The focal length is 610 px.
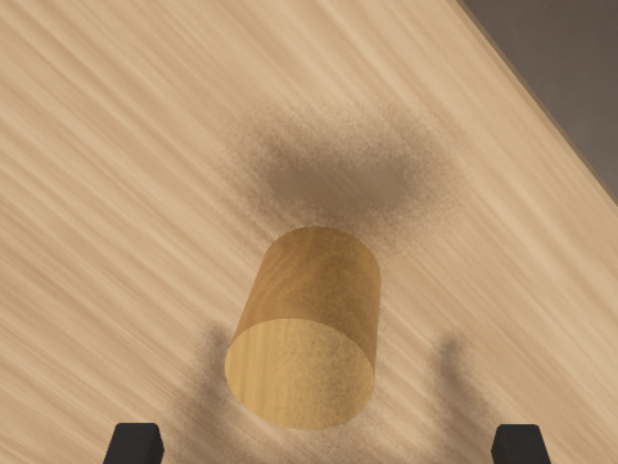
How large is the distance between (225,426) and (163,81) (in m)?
0.154

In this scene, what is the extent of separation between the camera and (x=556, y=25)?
0.949 m

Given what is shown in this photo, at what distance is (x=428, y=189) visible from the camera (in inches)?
7.71

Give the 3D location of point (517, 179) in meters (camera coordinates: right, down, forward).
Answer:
(0.066, -0.017, 0.190)

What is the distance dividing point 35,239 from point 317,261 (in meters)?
0.112

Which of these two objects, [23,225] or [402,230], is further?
[23,225]

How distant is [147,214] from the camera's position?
0.217 metres

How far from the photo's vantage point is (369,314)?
7.28 inches

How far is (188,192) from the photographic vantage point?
210mm

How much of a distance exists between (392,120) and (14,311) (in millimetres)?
172

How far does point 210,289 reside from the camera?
0.230 m

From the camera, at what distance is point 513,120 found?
0.180 meters

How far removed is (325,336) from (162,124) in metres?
0.087

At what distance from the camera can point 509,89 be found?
0.176 m

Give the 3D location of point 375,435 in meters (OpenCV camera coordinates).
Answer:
(0.029, 0.087, 0.258)
